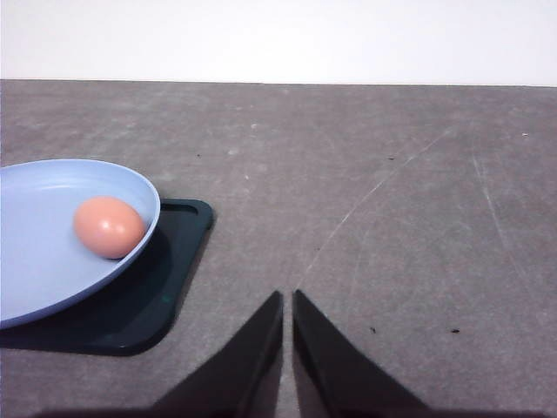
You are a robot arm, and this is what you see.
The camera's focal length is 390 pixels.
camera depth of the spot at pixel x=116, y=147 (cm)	47.5
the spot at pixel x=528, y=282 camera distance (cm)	29.0
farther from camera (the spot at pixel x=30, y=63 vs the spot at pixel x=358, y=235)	spot at pixel x=30, y=63
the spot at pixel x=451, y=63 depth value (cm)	66.5
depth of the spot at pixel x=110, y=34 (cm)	65.3
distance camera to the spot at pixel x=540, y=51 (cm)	65.0
